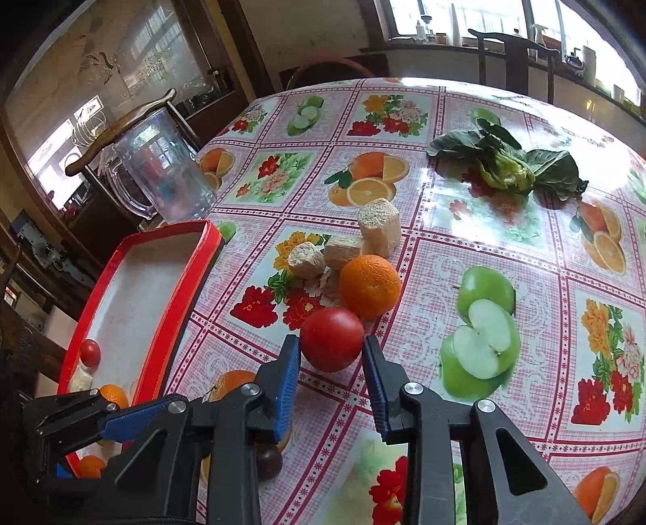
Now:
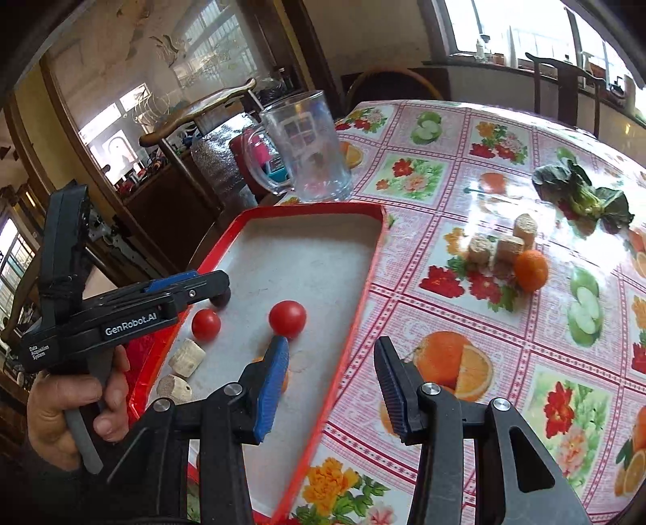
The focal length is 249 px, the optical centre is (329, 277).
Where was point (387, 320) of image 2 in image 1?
[195, 353]
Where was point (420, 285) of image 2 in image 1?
[231, 311]
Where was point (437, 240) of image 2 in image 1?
[267, 251]
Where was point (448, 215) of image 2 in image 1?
[294, 216]
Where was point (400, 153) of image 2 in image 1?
[271, 149]
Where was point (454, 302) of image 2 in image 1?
[261, 333]
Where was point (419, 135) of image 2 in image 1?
[295, 124]
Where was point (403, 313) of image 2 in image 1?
[208, 346]
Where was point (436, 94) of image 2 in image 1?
hidden
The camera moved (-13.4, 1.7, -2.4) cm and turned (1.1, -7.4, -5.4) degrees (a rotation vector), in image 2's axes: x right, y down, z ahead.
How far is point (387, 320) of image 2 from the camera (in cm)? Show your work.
In image 1: (195, 353)
Lens distortion: too large to triangulate
Depth ≈ 19.9 cm
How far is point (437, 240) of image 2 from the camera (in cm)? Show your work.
In image 1: (267, 251)
Lens distortion: too large to triangulate
Depth ≈ 23.6 cm
